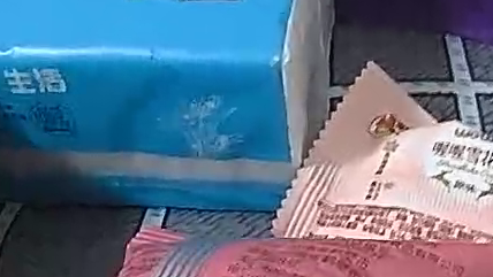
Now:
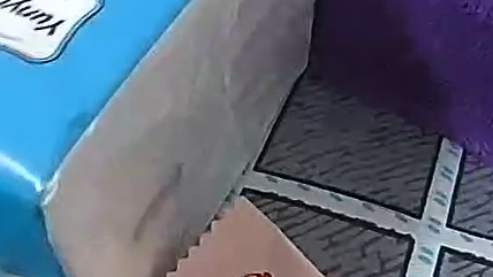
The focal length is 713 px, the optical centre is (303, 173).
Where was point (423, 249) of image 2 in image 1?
[464, 97]
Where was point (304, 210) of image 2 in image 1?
hidden
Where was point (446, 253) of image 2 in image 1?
[480, 96]
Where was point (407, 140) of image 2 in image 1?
[421, 42]
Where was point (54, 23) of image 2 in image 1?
out of view
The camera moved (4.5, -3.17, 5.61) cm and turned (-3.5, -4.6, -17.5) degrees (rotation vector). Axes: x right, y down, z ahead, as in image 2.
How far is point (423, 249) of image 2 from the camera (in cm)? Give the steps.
Same point in image 1: (464, 97)
Lens distortion: small
Corrected for the turn = (464, 97) rotated by (3.5, 4.6, 17.5) degrees = (549, 114)
Parallax in y = 114 - 249 = -135 px
Pixels from centre = 114 - 173 = -59 px
Depth = (focal length × move down - pixels from centre × move ahead) / parallax = (713 × (-3.17) - (-59) × 5.61) / (-135) = (-2260.21 - (-330.99)) / (-135) = -1929.22 / (-135) = 14.3 cm
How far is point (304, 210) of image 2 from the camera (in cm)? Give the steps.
Same point in image 1: hidden, so can't triangulate
Estimated depth ≈ 14.5 cm
